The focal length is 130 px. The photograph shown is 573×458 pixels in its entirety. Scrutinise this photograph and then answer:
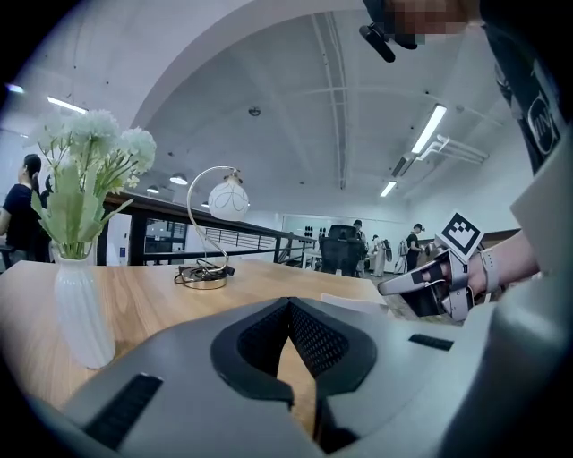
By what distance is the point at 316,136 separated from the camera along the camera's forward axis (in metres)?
2.97

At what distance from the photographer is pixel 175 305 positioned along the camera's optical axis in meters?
0.23

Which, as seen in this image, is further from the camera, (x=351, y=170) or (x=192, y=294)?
(x=351, y=170)

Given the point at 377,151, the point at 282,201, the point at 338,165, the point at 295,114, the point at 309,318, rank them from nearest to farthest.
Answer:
the point at 309,318, the point at 295,114, the point at 377,151, the point at 338,165, the point at 282,201

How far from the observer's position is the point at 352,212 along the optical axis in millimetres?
5258

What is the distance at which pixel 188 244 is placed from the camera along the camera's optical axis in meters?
6.74

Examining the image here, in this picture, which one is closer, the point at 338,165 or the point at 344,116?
the point at 344,116

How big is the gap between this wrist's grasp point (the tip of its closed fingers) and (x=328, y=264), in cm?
166.2

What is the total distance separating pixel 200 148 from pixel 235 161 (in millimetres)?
1282

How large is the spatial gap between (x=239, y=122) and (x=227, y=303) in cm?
379.1

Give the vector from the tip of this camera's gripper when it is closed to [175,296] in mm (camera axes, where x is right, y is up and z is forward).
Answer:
(-282, -113, 150)

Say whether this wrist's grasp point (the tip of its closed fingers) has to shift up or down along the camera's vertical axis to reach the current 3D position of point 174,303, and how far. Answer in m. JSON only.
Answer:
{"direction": "down", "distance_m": 0.114}

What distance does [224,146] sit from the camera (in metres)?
3.62

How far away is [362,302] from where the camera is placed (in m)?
0.27

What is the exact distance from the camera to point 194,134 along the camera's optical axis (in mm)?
2906

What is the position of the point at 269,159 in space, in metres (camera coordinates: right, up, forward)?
(-0.537, 2.374, 4.230)

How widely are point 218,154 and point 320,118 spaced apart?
136.84 inches

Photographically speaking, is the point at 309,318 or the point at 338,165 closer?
the point at 309,318

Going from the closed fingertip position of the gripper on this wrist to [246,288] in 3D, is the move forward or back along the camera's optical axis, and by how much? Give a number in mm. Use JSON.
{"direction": "forward", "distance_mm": 307}

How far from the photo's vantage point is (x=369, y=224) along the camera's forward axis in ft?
16.57

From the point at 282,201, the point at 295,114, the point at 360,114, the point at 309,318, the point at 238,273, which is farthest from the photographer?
the point at 282,201

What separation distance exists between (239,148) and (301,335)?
4701 mm

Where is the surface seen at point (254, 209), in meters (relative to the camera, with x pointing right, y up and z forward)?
(-1.525, 0.982, 6.454)

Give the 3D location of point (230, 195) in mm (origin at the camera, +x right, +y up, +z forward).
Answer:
(-167, 104, 384)

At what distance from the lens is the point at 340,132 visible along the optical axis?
8.600 ft

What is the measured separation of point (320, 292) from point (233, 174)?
1.747 feet

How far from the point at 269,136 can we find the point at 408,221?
6075 millimetres
